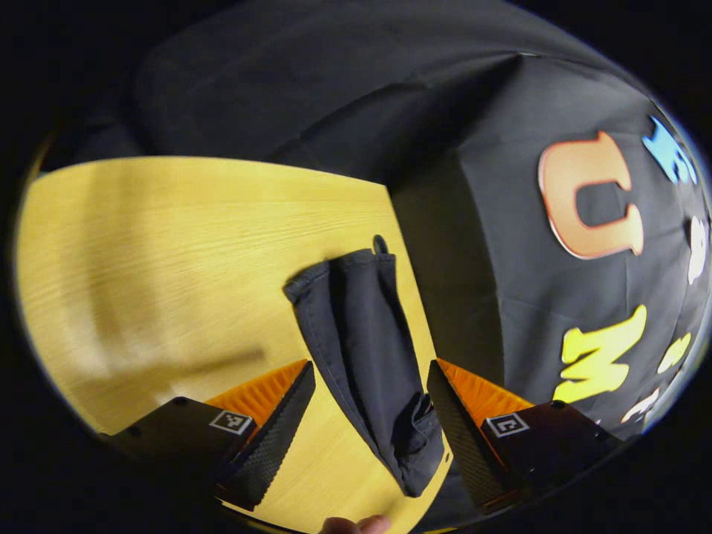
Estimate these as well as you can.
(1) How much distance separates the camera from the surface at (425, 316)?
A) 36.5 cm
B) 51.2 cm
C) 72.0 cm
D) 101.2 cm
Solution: B)
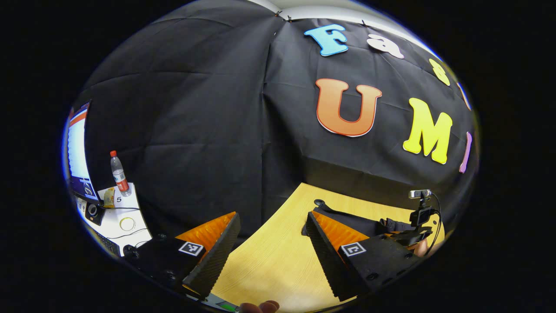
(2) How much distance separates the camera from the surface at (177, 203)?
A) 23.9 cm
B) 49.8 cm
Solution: B)
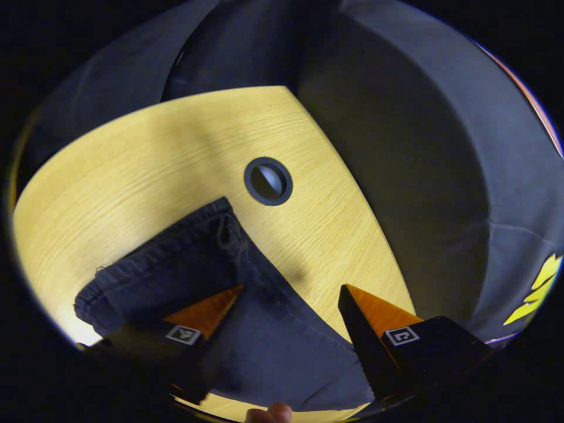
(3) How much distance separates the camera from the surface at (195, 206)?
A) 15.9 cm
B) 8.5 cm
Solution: A)
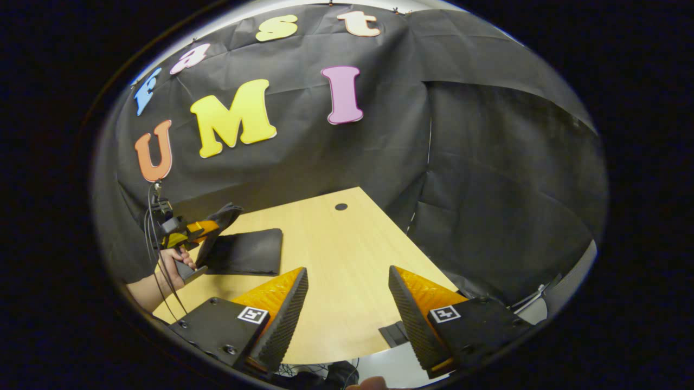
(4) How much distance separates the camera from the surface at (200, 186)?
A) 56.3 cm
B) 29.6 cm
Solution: A)
